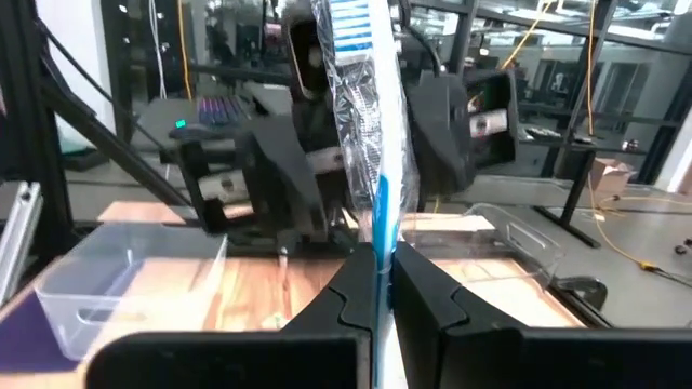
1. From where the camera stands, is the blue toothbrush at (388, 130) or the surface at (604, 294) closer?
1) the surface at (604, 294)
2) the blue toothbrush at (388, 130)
2
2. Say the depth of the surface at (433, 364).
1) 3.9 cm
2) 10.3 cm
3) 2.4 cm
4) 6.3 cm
4
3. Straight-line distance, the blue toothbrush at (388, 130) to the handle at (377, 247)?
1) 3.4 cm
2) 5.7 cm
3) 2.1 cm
1
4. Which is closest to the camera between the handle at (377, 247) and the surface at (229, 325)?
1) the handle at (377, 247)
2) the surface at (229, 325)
1
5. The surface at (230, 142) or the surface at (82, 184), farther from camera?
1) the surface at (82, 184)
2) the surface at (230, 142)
1
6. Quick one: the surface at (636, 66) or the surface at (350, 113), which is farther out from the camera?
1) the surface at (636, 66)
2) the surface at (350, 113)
1
